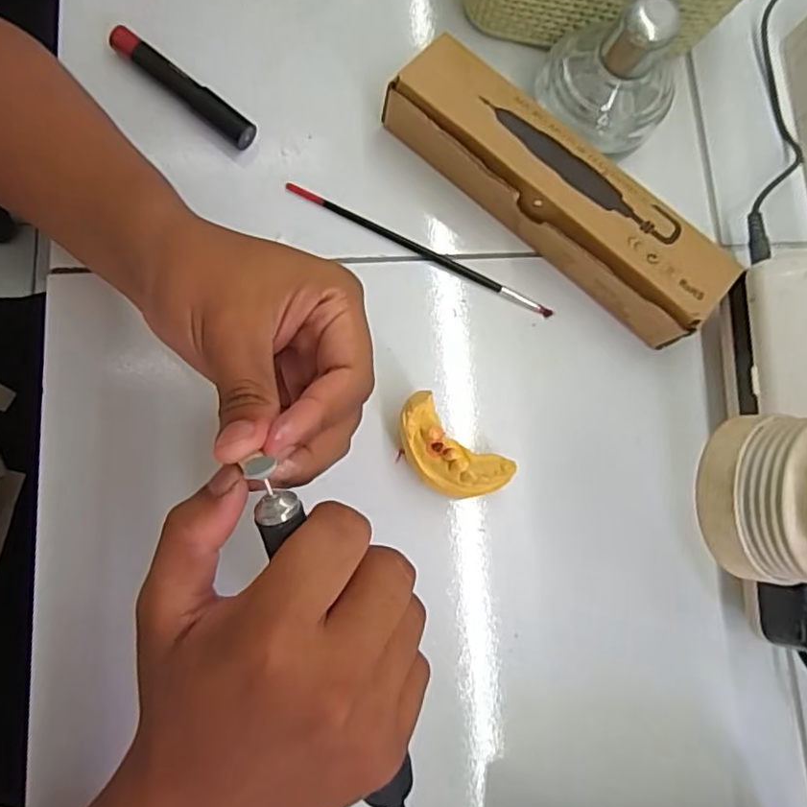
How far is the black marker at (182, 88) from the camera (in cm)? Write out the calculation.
Edges: (111, 30), (253, 143)
Physical size across the view ≈ 11.1 cm
Size in pixels = √((253 - 111)² + (143 - 30)²) = 181 px
Focal length ≈ 620 px
Distance = focal length × physical size / size in pixels = 620 × 11.1 / 181 = 38.0 cm
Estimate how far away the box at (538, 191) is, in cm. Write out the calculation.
Edges: (401, 70), (710, 316)
Physical size across the view ≈ 22.6 cm
Size in pixels = √((710 - 401)² + (316 - 70)²) = 395 px
Distance = focal length × physical size / size in pixels = 620 × 22.6 / 395 = 35.5 cm
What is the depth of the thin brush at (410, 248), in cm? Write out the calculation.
Edges: (286, 184), (551, 316)
Physical size across the view ≈ 17.7 cm
Size in pixels = √((551 - 286)² + (316 - 184)²) = 296 px
Distance = focal length × physical size / size in pixels = 620 × 17.7 / 296 = 37.1 cm
